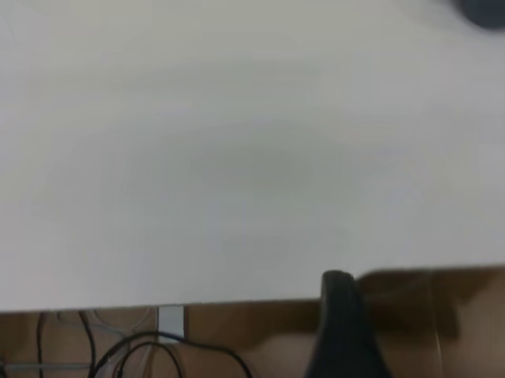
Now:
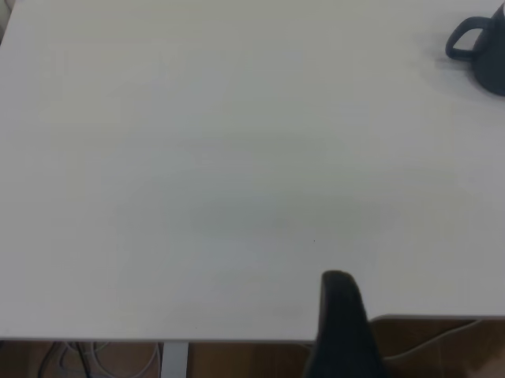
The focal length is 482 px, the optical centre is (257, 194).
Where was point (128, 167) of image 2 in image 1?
[104, 128]
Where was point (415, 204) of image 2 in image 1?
[406, 155]
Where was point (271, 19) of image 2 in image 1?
out of view
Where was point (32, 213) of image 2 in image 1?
[7, 182]
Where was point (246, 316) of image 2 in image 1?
[237, 279]
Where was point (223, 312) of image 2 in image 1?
[213, 275]
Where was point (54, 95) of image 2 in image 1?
[18, 52]
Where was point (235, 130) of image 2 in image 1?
[216, 83]
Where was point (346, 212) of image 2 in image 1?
[335, 167]
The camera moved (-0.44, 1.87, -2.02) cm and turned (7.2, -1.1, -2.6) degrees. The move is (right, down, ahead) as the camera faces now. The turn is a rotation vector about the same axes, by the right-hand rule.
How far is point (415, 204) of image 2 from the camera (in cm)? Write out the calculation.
In image 1: (406, 155)
Lens distortion: small
Without the rotation = (406, 155) rotated by (-7.2, 1.1, 2.6) degrees = (416, 223)
Parallax in y = 223 - 204 = 19 px
Pixels from centre = 223 - 194 = 29 px
Depth = (focal length * move down - pixels from centre * move ahead) / parallax = (482 * 1.87 - 29 * (-2.02)) / 19 = (901.34 - (-58.58)) / 19 = 959.92 / 19 = 50.5 cm
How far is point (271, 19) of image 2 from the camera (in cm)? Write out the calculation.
In image 1: out of view, so can't triangulate
Depth ~ 61.9 cm
